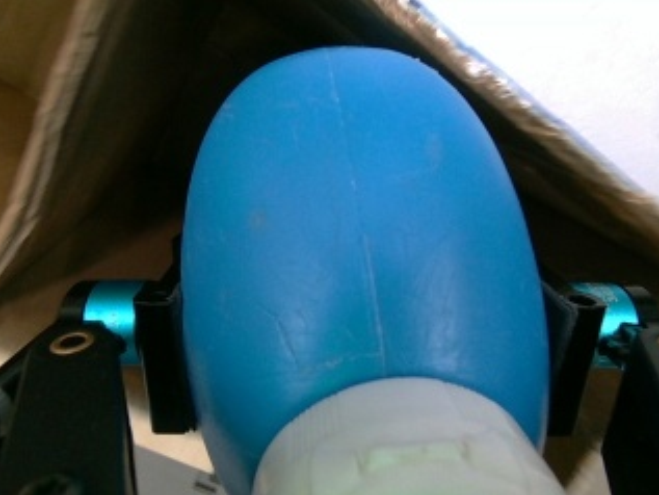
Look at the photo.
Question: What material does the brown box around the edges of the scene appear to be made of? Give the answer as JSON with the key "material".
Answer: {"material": "cardboard"}

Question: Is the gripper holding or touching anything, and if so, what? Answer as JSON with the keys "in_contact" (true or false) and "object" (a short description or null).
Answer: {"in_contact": true, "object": "blue bottle with a white cap"}

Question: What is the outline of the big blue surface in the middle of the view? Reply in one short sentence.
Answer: It has a rounded, oval outline.

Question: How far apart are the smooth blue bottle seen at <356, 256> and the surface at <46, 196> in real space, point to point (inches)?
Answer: ~2.4 in

